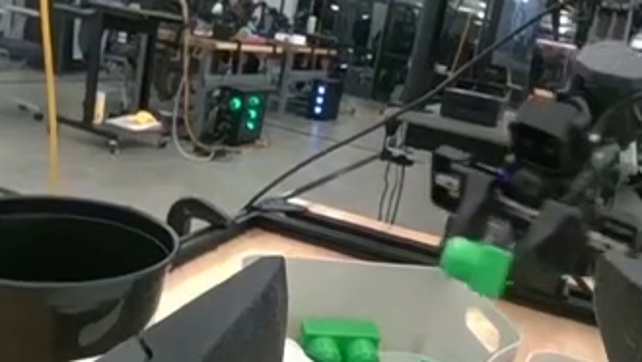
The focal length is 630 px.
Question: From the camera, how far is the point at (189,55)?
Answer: 481.4 centimetres

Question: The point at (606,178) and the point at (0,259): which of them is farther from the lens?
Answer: the point at (606,178)

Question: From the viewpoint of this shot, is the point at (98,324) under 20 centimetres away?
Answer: no

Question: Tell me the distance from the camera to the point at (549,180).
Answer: 48.2 centimetres

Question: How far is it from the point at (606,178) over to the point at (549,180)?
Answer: 5.8 centimetres

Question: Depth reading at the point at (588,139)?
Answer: 47.6 centimetres

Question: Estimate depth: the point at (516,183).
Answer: 49.6 centimetres

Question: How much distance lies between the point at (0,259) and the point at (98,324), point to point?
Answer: 11.8 centimetres

